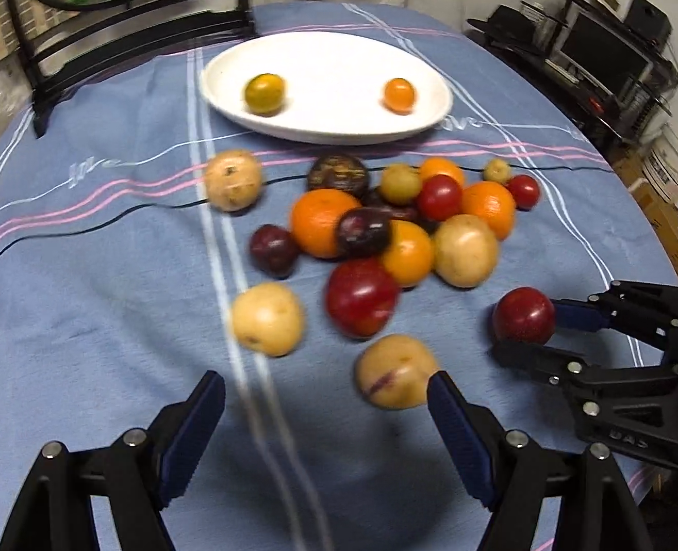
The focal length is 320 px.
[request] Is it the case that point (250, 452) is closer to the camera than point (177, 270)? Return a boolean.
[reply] True
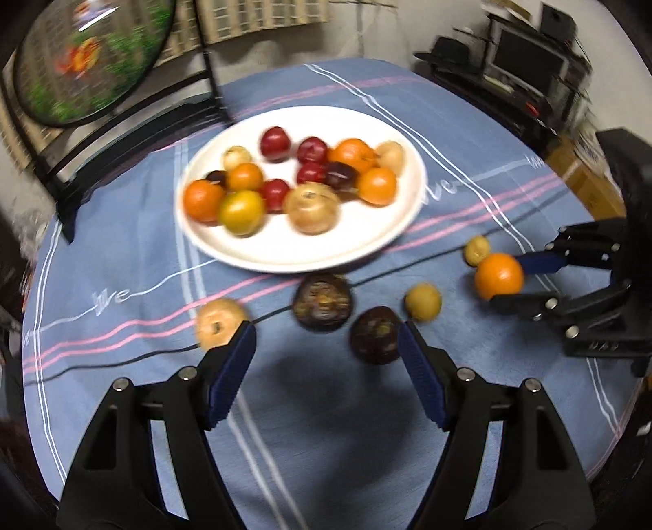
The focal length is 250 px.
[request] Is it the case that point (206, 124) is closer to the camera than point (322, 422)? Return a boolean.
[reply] False
